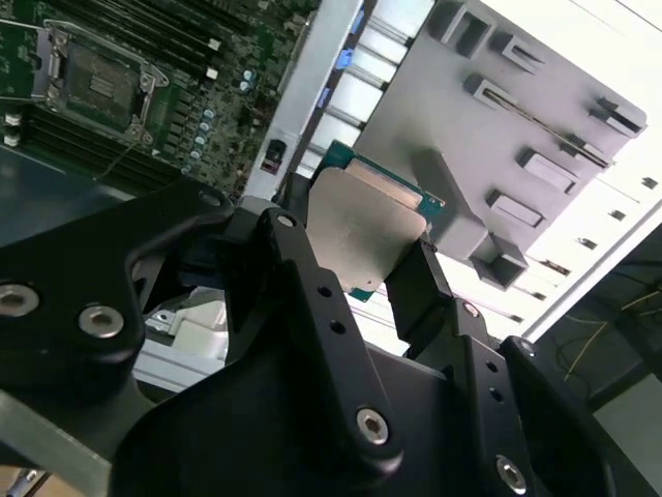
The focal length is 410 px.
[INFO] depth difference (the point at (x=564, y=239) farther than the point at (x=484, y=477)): 37.1 centimeters
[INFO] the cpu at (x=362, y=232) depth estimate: 14.5 centimeters
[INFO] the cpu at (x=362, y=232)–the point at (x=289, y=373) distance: 7.8 centimeters
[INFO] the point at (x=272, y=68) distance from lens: 33.8 centimeters
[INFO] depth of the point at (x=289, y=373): 7.4 centimeters
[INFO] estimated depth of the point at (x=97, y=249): 7.2 centimeters
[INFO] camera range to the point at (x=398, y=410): 7.6 centimeters
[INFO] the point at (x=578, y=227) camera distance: 42.7 centimeters
